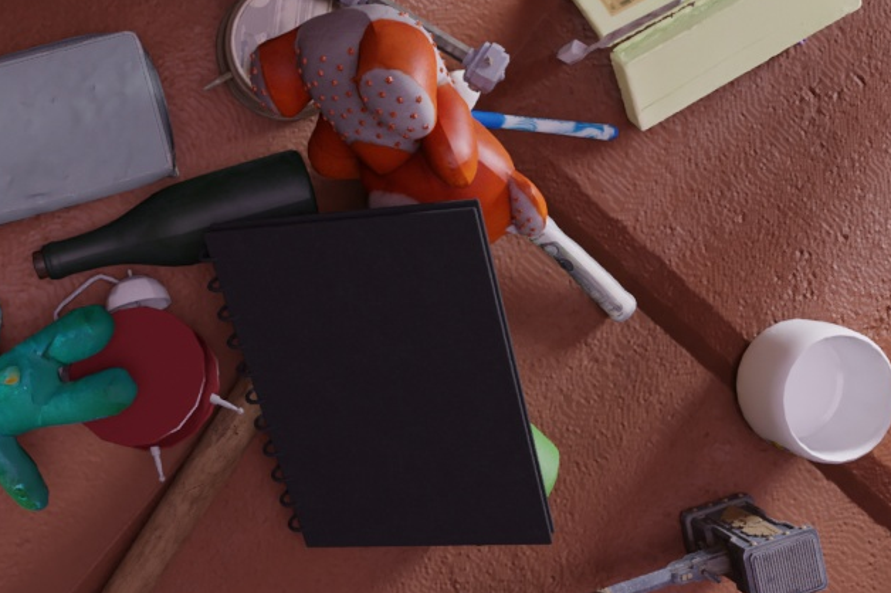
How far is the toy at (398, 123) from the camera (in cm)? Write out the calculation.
Edges: (329, 12), (493, 241)
Physical span ≈ 16.4 cm
Span in the image = √((493 - 329)² + (241 - 12)²) = 282 px
Focal length ≈ 1300 px
Depth = focal length · physical span / span in the image = 1300 · 16.4 / 282 = 75.6 cm
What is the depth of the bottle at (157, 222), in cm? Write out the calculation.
Edges: (38, 277), (304, 159)
Physical span ≈ 18.1 cm
Span in the image = √((304 - 38)² + (277 - 159)²) = 291 px
Depth = focal length · physical span / span in the image = 1300 · 18.1 / 291 = 80.9 cm
